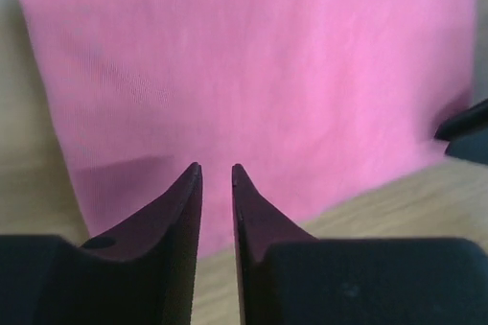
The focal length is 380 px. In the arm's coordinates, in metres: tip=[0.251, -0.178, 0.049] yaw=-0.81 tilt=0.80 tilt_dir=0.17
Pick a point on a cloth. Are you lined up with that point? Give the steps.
Cloth: at (282, 33)
Going straight down, the gripper lands at: (183, 150)
Gap right in the picture ≈ 0.052 m
Gap up in the picture ≈ 0.054 m
Picture right, in the arm's axes = (cos(yaw), sin(yaw)) = (cos(-0.81), sin(-0.81)) = (0.689, -0.724)
Picture up, in the arm's axes = (-sin(yaw), cos(yaw)) = (0.724, 0.689)
Move = gap right · picture right + gap up · picture up = 0.052 · (0.689, -0.724) + 0.054 · (0.724, 0.689) = (0.075, 0.000) m
Target = tip + move = (0.251, -0.178) + (0.075, 0.000) = (0.326, -0.178) m
Length of the move = √(0.075² + 0.000²) = 0.075 m
Lined up (within 0.02 m)? 0.075 ≥ 0.02, so no
